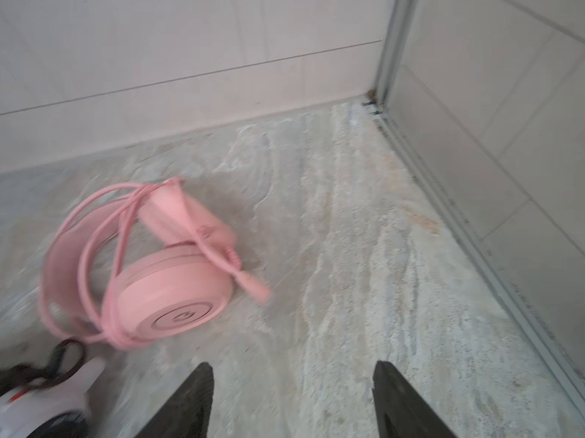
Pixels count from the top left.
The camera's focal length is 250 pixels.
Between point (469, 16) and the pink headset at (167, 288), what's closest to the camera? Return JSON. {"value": "pink headset at (167, 288)"}
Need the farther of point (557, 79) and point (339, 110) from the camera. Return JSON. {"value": "point (339, 110)"}
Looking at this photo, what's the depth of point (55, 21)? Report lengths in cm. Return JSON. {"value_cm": 32.2}
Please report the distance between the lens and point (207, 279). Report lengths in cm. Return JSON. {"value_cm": 21.0}
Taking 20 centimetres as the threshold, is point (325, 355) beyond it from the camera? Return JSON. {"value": true}
